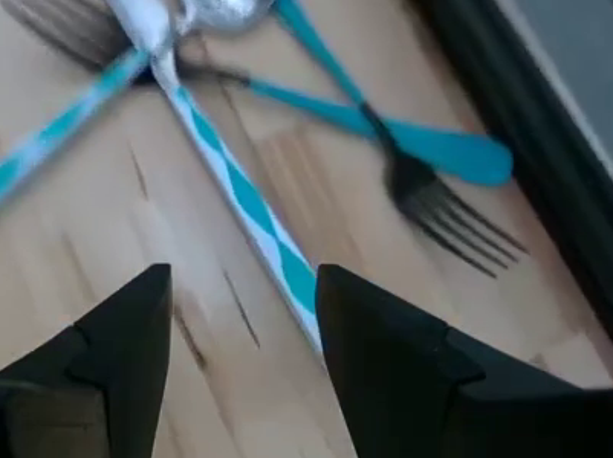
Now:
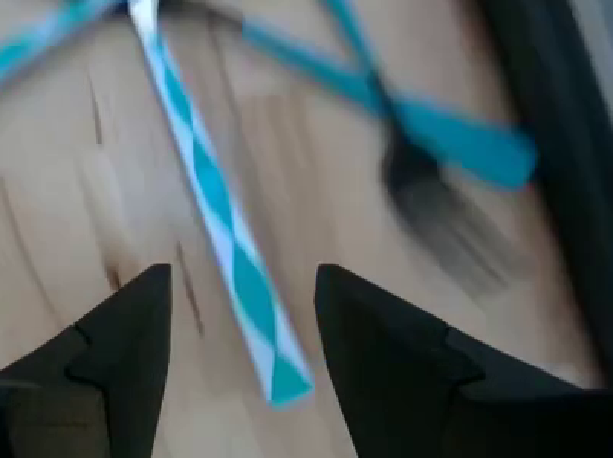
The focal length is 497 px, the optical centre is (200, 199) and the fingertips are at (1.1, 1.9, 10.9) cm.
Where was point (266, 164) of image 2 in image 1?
[288, 193]
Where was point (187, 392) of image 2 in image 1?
[252, 403]
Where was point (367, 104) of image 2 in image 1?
[363, 130]
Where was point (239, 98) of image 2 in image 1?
[256, 142]
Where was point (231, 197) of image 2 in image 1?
[268, 209]
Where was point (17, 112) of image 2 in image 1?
[73, 174]
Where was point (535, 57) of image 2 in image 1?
[493, 71]
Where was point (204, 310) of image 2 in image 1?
[257, 325]
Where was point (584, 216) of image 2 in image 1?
[566, 199]
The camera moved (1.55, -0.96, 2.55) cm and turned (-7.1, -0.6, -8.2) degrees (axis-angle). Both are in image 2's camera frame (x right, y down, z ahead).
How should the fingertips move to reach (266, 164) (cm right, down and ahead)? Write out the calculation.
In image 1: (288, 193)
Lens distortion: small
Without the rotation = (288, 193) rotated by (7.1, 0.6, 8.2) degrees = (298, 144)
Parallax in x = 298 − 266 = 32 px
Pixels from centre = 298 − 200 = 98 px
Depth = (focal length × move right − pixels from centre × move ahead) ÷ parallax = (497 × 1.55 − 98 × 2.55) ÷ 32 = (770.35 − 249.9) ÷ 32 = 520.45 ÷ 32 = 16.3 cm
Right of the camera = (x − centre x) × depth ÷ focal length = (266 − 200) × 16.3 ÷ 497 = 2.2 cm
Down from the camera = (y − centre y) × depth ÷ focal length = (164 − 199) × 16.3 ÷ 497 = -1.1 cm
Offset = (right, down, depth) − fingertips = (2.2, -1.1, 16.3) − (1.1, 1.9, 10.9) = (1.1, -3.0, 5.4) cm
Between the fingers? no
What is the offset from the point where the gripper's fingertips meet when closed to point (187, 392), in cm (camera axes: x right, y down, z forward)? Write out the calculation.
In image 1: (252, 403)
Lens distortion: small
Without the rotation = (252, 403) rotated by (7.1, 0.6, 8.2) degrees = (231, 340)
Parallax in y = 340 − 392 = -52 px
Pixels from centre = 340 − 199 = 141 px
Depth = (focal length × move down − pixels from centre × move ahead) ÷ parallax = (497 × (-0.96) − 141 × 2.55) ÷ (-52) = (-477.12 − 359.55) ÷ (-52) = -836.67 ÷ (-52) = 16.1 cm
Right of the camera = (x − centre x) × depth ÷ focal length = (187 − 200) × 16.1 ÷ 497 = -0.4 cm
Down from the camera = (y − centre y) × depth ÷ focal length = (392 − 199) × 16.1 ÷ 497 = 6.3 cm
Offset = (right, down, depth) − fingertips = (-0.4, 6.3, 16.1) − (1.1, 1.9, 10.9) = (-1.5, 4.4, 5.2) cm
Between the fingers? no
